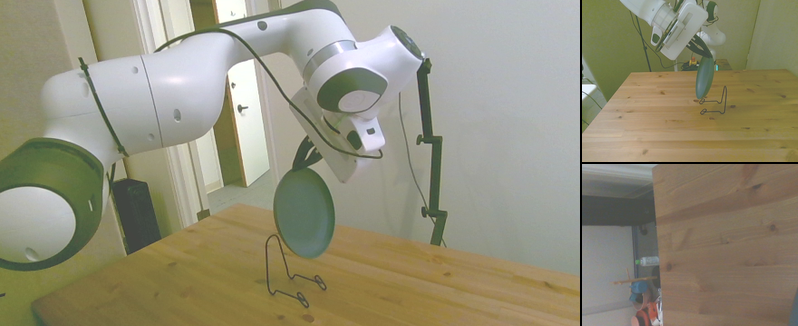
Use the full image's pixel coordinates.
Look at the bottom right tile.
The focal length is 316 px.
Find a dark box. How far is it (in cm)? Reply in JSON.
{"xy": [603, 210], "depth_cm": 192.4}
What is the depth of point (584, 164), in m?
1.702
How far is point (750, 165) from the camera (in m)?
0.562
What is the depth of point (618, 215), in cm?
200.4
